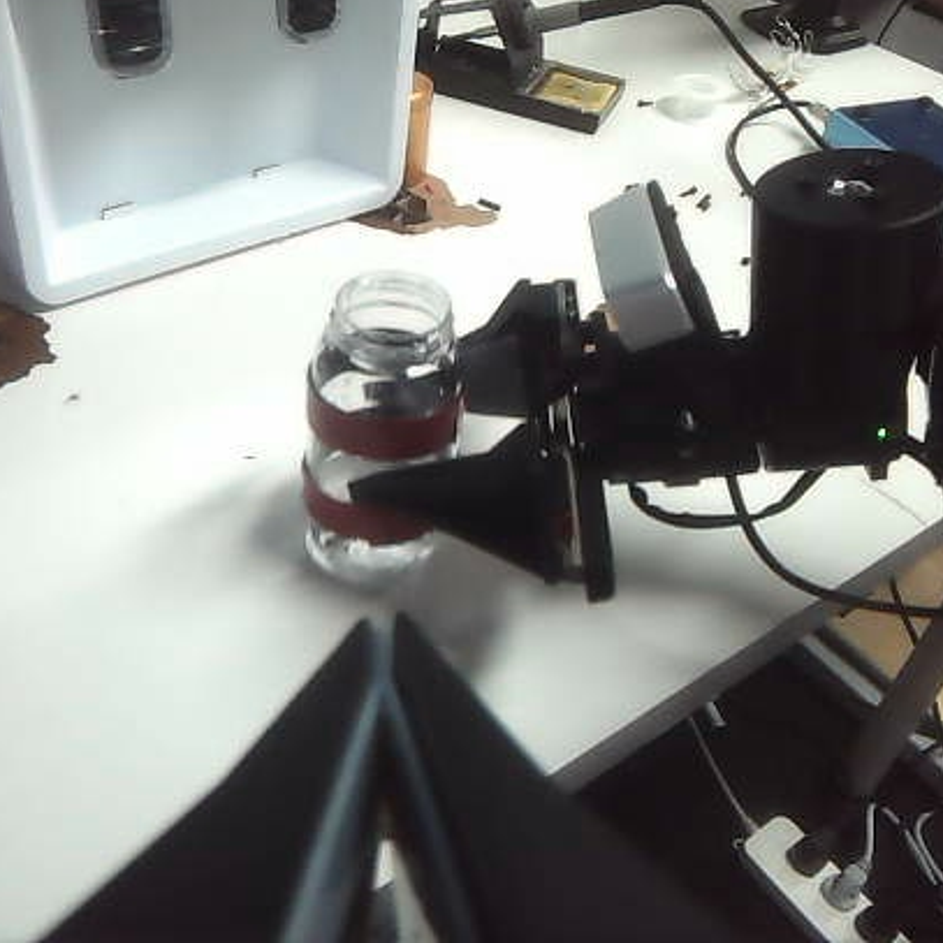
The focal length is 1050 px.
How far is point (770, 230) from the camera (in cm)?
35.5
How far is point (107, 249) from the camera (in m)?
0.615
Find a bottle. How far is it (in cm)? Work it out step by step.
Location: (383, 374)
Opposite edges: (310, 427), (456, 434)
Size in the image = √((456 - 310)² + (434 - 427)²) = 146 px
True size ≈ 5.7 cm
Distance from the camera = focal length · true size / size in the image = 1050 · 5.7 / 146 = 41.0 cm
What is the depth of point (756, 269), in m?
0.368
